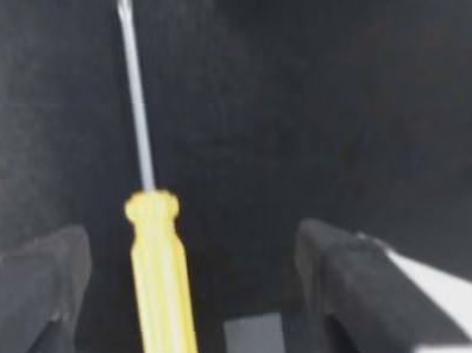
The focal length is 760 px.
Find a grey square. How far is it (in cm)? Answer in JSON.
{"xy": [256, 345], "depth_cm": 27.1}
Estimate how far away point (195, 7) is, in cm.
26.8
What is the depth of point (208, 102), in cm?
26.9
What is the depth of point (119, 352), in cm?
26.8
